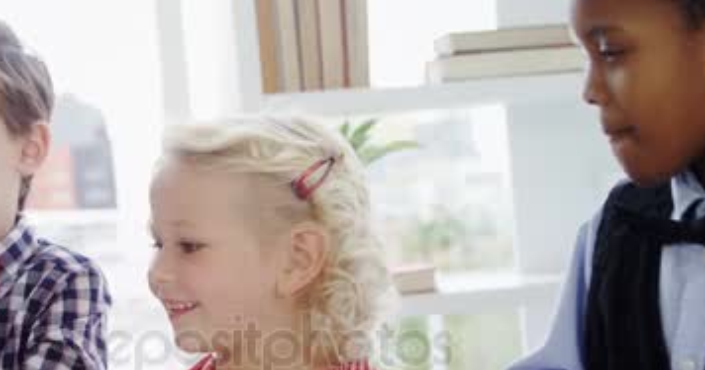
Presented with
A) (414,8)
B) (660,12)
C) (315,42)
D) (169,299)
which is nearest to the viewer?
(660,12)

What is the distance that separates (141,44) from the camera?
2.91 m

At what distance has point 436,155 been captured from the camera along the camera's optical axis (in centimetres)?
310

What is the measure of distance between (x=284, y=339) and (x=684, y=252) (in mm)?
514

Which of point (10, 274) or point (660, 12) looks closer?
point (660, 12)

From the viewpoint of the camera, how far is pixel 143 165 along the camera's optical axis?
2849mm

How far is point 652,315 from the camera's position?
1.21 meters

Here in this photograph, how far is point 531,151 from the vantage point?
2.79m

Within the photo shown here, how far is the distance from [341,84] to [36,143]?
0.87 meters

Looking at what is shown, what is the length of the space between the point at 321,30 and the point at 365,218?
93 cm

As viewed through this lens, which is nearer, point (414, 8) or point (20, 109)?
point (20, 109)

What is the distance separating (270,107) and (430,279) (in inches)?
19.0

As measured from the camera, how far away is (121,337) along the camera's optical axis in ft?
8.94

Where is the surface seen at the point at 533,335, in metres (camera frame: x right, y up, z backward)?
(0.42, -0.35, -2.80)

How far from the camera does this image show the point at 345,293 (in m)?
1.52

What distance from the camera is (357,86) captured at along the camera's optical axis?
8.13 ft

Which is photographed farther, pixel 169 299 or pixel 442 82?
pixel 442 82

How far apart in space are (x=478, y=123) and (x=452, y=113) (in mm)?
101

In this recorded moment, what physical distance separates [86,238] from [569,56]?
125 centimetres

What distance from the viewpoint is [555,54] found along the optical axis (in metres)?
2.49

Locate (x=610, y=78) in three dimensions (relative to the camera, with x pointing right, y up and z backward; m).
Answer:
(0.23, 0.10, -1.10)

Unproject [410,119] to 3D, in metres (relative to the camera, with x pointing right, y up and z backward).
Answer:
(0.15, 0.17, -3.10)

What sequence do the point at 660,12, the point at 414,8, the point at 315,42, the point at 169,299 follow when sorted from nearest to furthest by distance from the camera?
the point at 660,12, the point at 169,299, the point at 315,42, the point at 414,8
